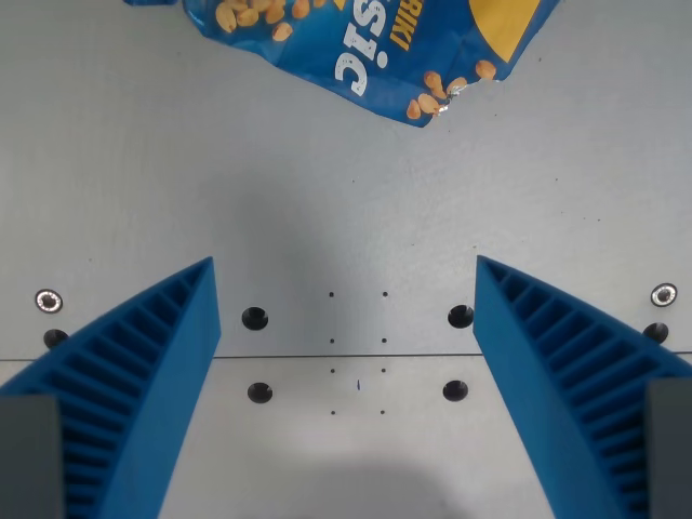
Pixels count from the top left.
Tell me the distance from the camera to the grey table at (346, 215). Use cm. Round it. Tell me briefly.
The grey table at (346, 215) sits 41 centimeters from the camera.
